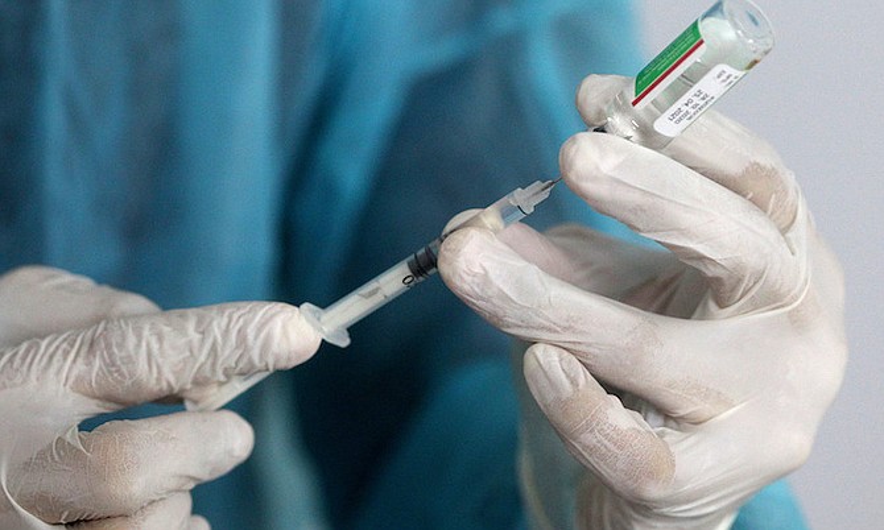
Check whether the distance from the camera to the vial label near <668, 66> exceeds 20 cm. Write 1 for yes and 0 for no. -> 1
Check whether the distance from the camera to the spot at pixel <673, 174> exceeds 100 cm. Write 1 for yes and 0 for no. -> 0
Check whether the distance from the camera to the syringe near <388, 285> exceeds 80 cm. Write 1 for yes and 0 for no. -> 0
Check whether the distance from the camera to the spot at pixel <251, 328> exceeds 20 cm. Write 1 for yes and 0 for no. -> 1
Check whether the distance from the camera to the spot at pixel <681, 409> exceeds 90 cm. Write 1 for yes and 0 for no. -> 0
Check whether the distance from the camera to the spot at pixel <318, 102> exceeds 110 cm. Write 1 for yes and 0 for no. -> 0
